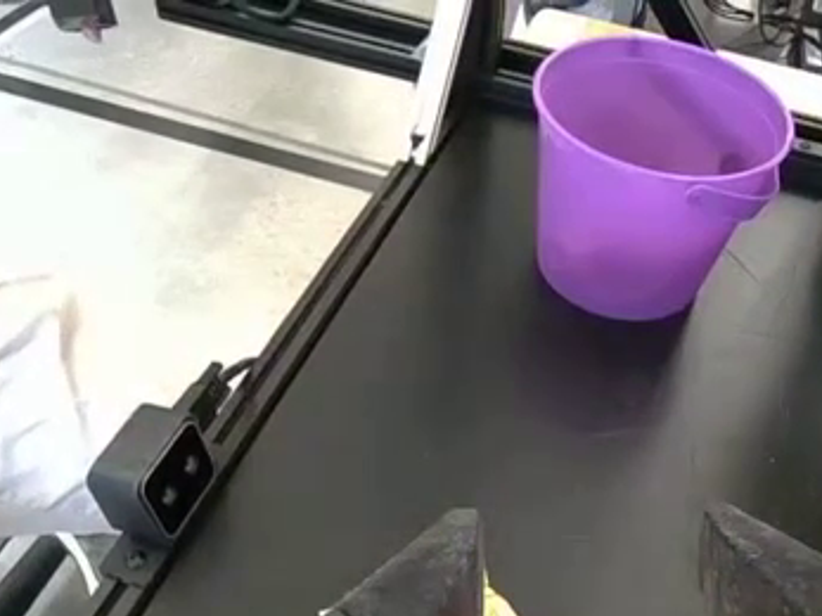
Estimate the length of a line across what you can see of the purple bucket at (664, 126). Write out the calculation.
True size ≈ 12.8 cm
Opposite edges: (538, 178), (778, 178)
Apparent size = 778 − 538 = 240 px
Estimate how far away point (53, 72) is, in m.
2.010
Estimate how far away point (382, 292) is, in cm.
47.4
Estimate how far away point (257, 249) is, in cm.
165.2
